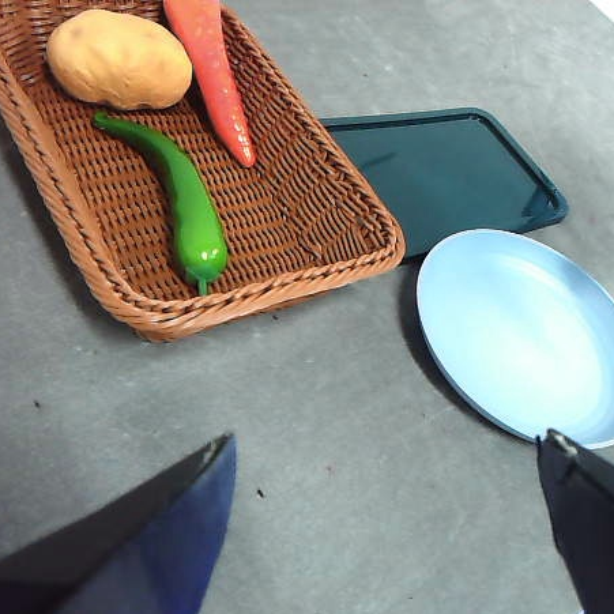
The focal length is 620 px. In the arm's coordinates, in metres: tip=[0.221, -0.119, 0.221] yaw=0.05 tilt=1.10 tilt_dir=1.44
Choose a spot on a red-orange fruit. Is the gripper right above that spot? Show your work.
Red-orange fruit: pixel (213, 71)
Going straight down, the gripper lands: below the image
Error right in the image ~ -0.087 m
Error up in the image ~ 0.368 m
Image right, in the arm's axes = (cos(yaw), sin(yaw)) = (cos(0.05), sin(0.05)) = (0.999, 0.050)
Image up, in the arm's axes = (-sin(yaw), cos(yaw)) = (-0.050, 0.999)
Move = error right * image right + error up * image up = -0.087 * (0.999, 0.050) + 0.368 * (-0.050, 0.999) = (-0.105, 0.363) m
Target = tip + move = (0.221, -0.119) + (-0.105, 0.363) = (0.116, 0.244) m
Distance to move = sqrt((-0.105)**2 + 0.363**2) = 0.378 m
Lined up (within 0.02 m)? 0.378 >= 0.02, so no
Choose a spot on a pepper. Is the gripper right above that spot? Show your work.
Pepper: pixel (185, 203)
Going straight down, the gripper lands: below the image
Error right in the image ~ -0.078 m
Error up in the image ~ 0.242 m
Image right, in the arm's axes = (cos(yaw), sin(yaw)) = (cos(0.05), sin(0.05)) = (0.999, 0.050)
Image up, in the arm's axes = (-sin(yaw), cos(yaw)) = (-0.050, 0.999)
Move = error right * image right + error up * image up = -0.078 * (0.999, 0.050) + 0.242 * (-0.050, 0.999) = (-0.090, 0.238) m
Target = tip + move = (0.221, -0.119) + (-0.090, 0.238) = (0.131, 0.119) m
Distance to move = sqrt((-0.090)**2 + 0.238**2) = 0.254 m
Lined up (within 0.02 m)? 0.254 >= 0.02, so no
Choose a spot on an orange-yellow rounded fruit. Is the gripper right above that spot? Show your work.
Orange-yellow rounded fruit: pixel (119, 57)
Going straight down, the gripper lands: below the image
Error right in the image ~ -0.142 m
Error up in the image ~ 0.336 m
Image right, in the arm's axes = (cos(yaw), sin(yaw)) = (cos(0.05), sin(0.05)) = (0.999, 0.050)
Image up, in the arm's axes = (-sin(yaw), cos(yaw)) = (-0.050, 0.999)
Move = error right * image right + error up * image up = -0.142 * (0.999, 0.050) + 0.336 * (-0.050, 0.999) = (-0.159, 0.329) m
Target = tip + move = (0.221, -0.119) + (-0.159, 0.329) = (0.062, 0.210) m
Distance to move = sqrt((-0.159)**2 + 0.329**2) = 0.365 m
Lined up (within 0.02 m)? 0.365 >= 0.02, so no
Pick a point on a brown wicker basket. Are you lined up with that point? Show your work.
Brown wicker basket: pixel (319, 204)
Going straight down, the gripper lands: below the image
Error right in the image ~ 0.005 m
Error up in the image ~ 0.285 m
Image right, in the arm's axes = (cos(yaw), sin(yaw)) = (cos(0.05), sin(0.05)) = (0.999, 0.050)
Image up, in the arm's axes = (-sin(yaw), cos(yaw)) = (-0.050, 0.999)
Move = error right * image right + error up * image up = 0.005 * (0.999, 0.050) + 0.285 * (-0.050, 0.999) = (-0.009, 0.285) m
Target = tip + move = (0.221, -0.119) + (-0.009, 0.285) = (0.212, 0.166) m
Distance to move = sqrt((-0.009)**2 + 0.285**2) = 0.285 m
Lined up (within 0.02 m)? 0.285 >= 0.02, so no
